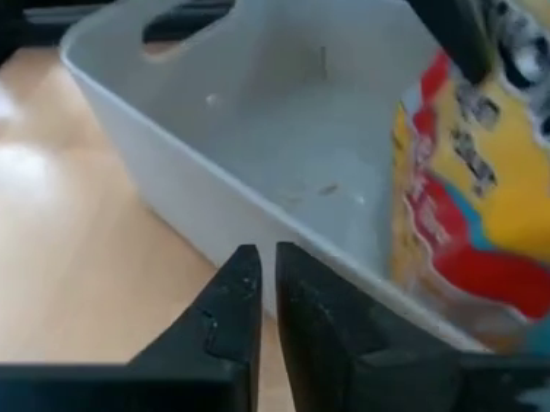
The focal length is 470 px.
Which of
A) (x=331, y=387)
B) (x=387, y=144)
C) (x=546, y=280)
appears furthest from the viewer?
(x=387, y=144)

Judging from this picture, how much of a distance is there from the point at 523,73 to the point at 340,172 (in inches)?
4.78

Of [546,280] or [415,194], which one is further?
[415,194]

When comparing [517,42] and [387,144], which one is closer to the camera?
[517,42]

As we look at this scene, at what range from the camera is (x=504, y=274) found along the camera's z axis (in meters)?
0.111

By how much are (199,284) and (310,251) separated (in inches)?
3.46

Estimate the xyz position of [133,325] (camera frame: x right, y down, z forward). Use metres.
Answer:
(-0.056, 0.047, 0.182)

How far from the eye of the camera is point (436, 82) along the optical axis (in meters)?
0.158

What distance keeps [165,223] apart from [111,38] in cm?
8.3

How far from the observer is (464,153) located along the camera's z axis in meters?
0.130

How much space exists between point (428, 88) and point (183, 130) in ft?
0.403

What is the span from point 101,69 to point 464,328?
0.159m

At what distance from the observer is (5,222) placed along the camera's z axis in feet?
0.732

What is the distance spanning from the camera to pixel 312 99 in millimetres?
270

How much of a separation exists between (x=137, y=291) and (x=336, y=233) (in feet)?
0.287

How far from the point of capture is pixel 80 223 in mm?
218

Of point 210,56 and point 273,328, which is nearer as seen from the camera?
point 273,328

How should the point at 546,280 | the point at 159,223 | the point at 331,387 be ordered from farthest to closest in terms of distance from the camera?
the point at 159,223
the point at 546,280
the point at 331,387

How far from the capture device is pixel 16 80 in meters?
0.307

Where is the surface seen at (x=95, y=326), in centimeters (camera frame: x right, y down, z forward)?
(-7.1, 4.8, 18.3)

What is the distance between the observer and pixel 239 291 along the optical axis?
0.268 feet

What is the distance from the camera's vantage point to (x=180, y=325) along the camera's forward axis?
6.9 centimetres

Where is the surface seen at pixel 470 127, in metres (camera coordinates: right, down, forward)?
(0.050, -0.021, 0.131)
